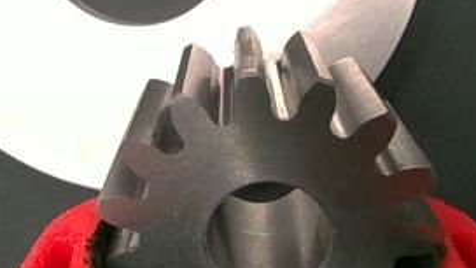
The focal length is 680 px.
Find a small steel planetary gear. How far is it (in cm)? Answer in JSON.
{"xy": [245, 261], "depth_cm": 8.6}
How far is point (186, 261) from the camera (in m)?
0.079
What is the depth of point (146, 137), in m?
0.078
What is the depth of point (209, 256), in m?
0.079
